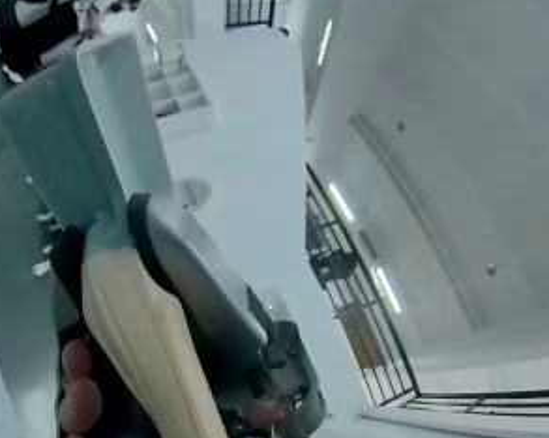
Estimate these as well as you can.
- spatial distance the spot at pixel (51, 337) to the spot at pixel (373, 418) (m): 3.5
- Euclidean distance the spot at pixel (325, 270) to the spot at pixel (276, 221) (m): 2.2
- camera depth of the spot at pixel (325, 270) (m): 4.6
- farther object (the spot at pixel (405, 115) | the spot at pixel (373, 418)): spot at pixel (405, 115)
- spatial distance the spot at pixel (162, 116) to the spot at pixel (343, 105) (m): 4.8
